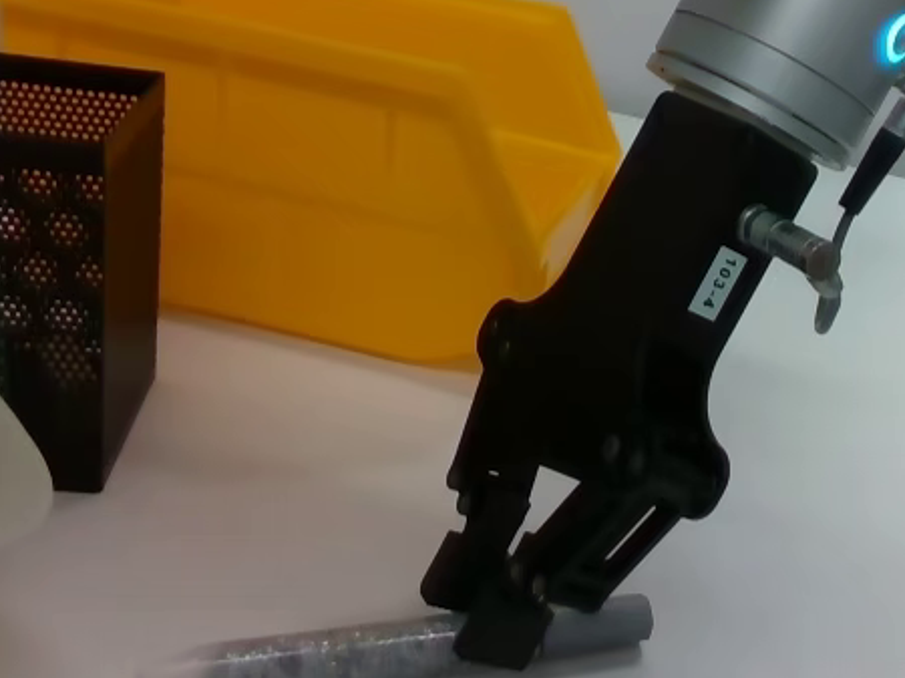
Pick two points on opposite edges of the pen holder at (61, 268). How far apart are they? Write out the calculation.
True size ~ 13.1 cm
Opposite edges: (76, 63), (76, 491)
Apparent size = 491 - 63 = 428 px
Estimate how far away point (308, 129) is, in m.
0.428
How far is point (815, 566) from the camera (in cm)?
38.7
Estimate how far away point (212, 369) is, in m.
0.439
